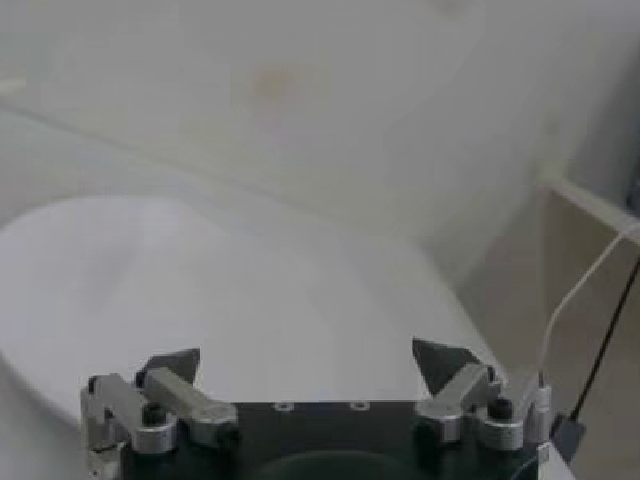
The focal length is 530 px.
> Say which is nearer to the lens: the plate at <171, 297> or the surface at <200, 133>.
the plate at <171, 297>
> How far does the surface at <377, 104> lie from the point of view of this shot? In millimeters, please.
677 millimetres
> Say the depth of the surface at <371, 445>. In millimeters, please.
147 millimetres
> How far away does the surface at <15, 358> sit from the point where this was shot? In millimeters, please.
254 millimetres
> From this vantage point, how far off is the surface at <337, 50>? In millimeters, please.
648 millimetres
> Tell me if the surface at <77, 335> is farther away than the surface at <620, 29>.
no
